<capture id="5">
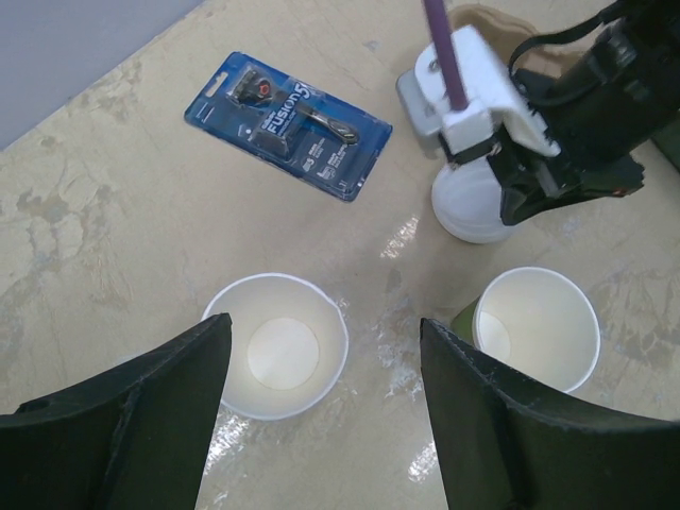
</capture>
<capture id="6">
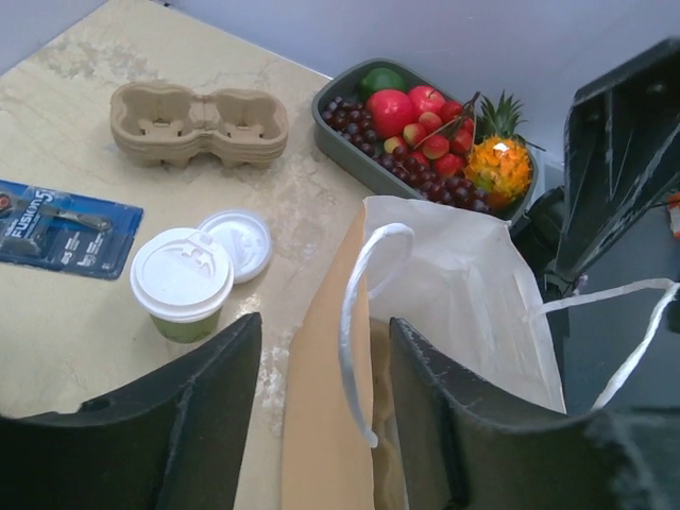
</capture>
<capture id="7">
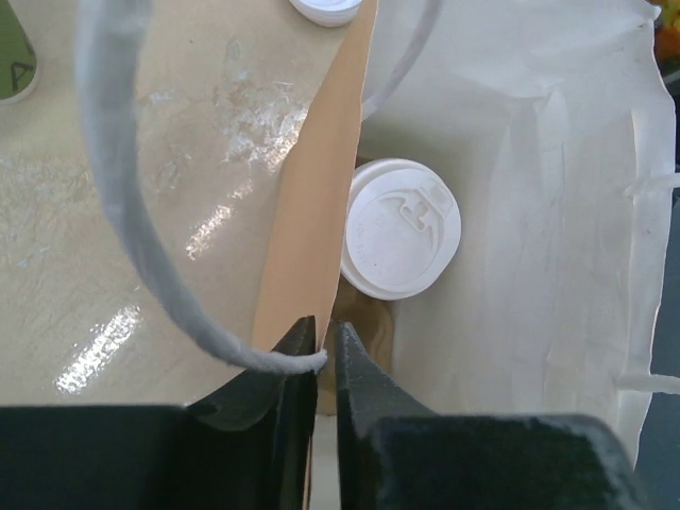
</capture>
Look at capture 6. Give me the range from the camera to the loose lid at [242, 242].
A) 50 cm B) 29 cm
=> A
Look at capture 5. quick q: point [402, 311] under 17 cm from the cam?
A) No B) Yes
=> A
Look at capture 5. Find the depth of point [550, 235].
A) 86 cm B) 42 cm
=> B
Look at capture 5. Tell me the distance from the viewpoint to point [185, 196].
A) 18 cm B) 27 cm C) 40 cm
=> C
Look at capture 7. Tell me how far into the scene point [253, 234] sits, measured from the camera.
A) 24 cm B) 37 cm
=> B
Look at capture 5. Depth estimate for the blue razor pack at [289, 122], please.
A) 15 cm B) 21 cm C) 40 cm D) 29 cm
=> C
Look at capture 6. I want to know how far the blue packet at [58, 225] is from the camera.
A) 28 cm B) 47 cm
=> B
